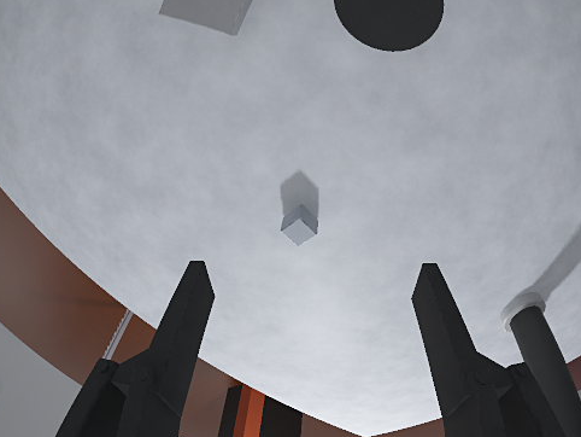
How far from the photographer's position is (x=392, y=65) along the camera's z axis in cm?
24.6

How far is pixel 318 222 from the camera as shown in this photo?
0.352 meters

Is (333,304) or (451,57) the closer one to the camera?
(451,57)

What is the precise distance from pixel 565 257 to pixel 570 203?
0.110 metres

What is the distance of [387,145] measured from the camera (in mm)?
291

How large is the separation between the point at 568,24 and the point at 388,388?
2.366ft

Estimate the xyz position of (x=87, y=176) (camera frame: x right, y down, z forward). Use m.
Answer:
(-0.280, -0.061, 0.350)

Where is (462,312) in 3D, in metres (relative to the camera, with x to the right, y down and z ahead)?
(0.277, 0.149, 0.416)

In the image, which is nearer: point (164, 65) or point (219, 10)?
point (219, 10)

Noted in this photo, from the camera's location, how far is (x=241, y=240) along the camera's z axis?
0.380 metres

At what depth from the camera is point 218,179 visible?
1.098 ft

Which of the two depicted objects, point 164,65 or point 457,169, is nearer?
point 164,65

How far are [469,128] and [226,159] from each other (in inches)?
10.28

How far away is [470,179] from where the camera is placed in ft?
0.970

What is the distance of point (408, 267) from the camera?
14.78 inches

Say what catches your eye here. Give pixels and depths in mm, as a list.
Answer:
- block (299,225): 322 mm
- coaster (388,0): 209 mm

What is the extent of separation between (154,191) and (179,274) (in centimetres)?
14.1

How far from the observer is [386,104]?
26.8 cm
